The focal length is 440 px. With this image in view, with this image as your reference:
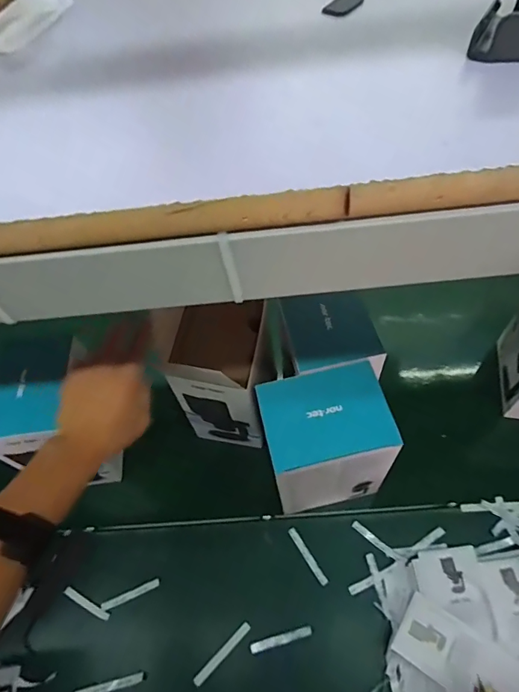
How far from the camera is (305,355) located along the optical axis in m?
0.569

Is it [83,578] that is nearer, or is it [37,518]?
[37,518]

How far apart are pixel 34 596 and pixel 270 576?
0.360 meters

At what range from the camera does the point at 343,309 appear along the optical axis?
60.0cm

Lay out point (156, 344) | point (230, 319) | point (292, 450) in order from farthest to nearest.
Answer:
point (230, 319), point (156, 344), point (292, 450)

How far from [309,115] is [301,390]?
0.370 m

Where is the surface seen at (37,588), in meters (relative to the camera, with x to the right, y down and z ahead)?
(-0.338, 0.369, 0.666)

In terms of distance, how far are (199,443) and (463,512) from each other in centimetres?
43.7

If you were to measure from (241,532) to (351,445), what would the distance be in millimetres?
298

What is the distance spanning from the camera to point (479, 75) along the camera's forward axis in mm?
194

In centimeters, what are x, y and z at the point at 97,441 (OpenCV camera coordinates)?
(-15.2, 9.0, 40.9)

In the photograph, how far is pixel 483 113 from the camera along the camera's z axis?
199mm

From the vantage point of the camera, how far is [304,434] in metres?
0.511

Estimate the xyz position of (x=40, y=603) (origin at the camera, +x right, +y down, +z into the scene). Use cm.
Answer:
(-33.3, 39.2, 66.6)

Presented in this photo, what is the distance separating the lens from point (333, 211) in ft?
0.527

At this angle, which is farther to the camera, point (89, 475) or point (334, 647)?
point (334, 647)

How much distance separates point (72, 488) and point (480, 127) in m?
0.402

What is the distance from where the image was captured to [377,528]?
654mm

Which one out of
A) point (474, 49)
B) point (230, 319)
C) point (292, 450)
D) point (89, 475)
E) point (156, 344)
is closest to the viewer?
point (474, 49)

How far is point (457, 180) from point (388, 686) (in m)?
0.638

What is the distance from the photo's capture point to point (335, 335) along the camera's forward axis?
0.580 metres

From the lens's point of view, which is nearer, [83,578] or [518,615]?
[518,615]

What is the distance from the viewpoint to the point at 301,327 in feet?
1.931
